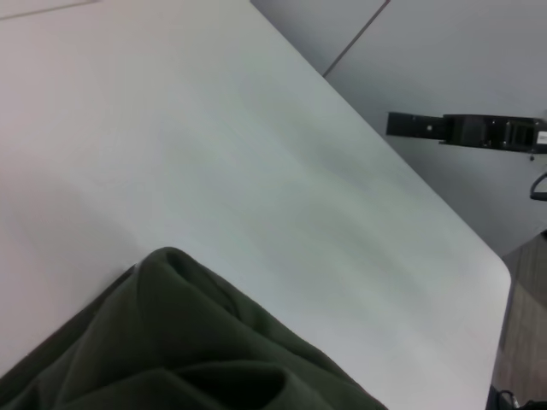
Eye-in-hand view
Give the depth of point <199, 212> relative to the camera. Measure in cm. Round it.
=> I'd say 47 cm.
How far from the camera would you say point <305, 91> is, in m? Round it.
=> Estimated at 0.70 m.
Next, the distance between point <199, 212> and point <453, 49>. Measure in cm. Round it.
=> Just about 43 cm.
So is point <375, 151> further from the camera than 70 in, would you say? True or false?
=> False
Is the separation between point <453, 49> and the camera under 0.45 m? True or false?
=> False
